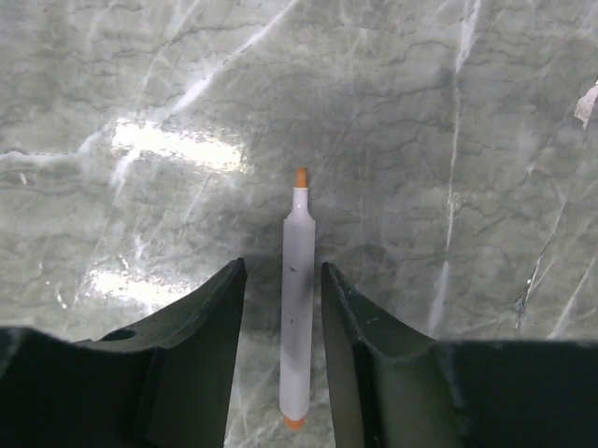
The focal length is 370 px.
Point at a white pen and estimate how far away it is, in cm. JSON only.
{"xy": [297, 299], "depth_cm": 15.2}
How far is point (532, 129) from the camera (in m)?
0.150
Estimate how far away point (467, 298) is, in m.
0.162
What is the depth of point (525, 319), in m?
0.166
